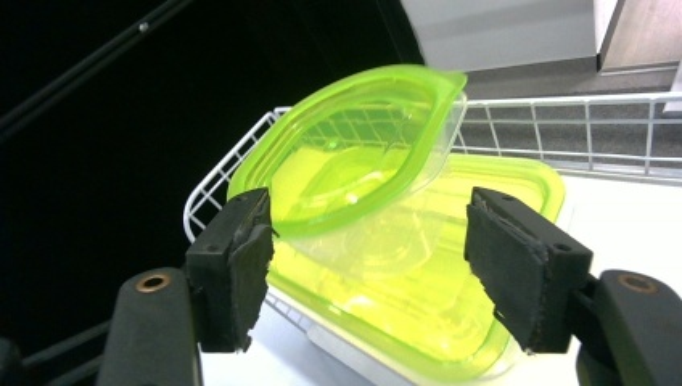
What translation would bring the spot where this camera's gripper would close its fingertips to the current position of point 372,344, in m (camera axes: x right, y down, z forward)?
(0.004, 0.056, 0.031)

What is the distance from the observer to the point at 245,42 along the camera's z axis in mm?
1222

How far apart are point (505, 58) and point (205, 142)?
4.571 feet

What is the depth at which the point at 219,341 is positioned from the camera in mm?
74

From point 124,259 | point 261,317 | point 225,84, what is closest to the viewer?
point 261,317

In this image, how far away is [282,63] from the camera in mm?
1335

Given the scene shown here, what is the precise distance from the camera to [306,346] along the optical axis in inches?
17.97

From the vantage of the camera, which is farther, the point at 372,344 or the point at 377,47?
the point at 377,47

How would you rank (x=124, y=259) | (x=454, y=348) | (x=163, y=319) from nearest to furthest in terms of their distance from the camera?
1. (x=163, y=319)
2. (x=454, y=348)
3. (x=124, y=259)

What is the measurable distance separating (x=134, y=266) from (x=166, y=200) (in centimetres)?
23.5

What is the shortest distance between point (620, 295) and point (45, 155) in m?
1.192

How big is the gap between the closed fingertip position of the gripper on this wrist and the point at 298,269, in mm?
98

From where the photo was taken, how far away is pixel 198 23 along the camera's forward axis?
3.604 feet

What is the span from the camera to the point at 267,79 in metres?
1.317

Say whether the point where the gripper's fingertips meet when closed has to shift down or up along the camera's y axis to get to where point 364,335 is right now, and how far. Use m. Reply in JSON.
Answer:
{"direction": "down", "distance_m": 0.054}

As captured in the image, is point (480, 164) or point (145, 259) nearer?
point (480, 164)

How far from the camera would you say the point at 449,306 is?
0.475 feet

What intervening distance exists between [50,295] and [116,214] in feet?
0.905

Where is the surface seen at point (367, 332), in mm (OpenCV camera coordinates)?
(12, 59, 148)

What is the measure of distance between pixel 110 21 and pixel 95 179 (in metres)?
0.442

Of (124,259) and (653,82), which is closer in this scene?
(124,259)

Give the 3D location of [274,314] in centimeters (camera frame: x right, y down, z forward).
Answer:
(-9.9, 18.2, 52.2)

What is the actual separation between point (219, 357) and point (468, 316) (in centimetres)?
48.4

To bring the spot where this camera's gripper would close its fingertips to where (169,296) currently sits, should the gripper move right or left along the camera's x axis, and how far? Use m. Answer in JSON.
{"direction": "left", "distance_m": 0.040}

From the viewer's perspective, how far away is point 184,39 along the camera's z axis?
1.081m

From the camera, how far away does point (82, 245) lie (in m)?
1.019

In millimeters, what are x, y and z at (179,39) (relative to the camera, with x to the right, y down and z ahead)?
(-496, -472, 1071)
